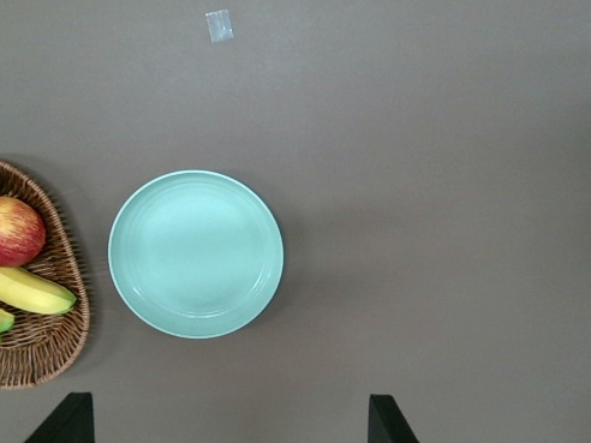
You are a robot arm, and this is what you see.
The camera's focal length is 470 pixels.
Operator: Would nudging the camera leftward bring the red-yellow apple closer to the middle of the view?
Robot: Yes
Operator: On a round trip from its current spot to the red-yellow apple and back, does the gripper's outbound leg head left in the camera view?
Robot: Yes
